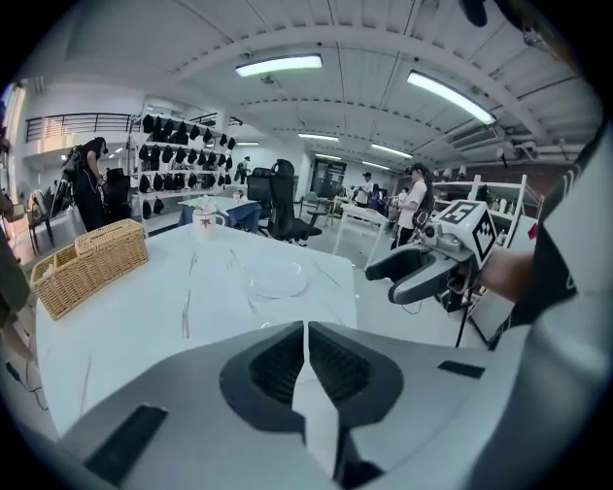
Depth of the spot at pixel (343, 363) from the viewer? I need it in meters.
About 0.061 meters

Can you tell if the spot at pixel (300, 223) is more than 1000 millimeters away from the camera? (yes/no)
Yes

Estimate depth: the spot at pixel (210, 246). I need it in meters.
About 0.419 meters

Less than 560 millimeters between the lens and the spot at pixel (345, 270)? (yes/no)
Yes

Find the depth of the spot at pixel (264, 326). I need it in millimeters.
About 222 millimeters

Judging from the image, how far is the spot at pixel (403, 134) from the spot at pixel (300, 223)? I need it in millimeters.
About 3908 millimeters

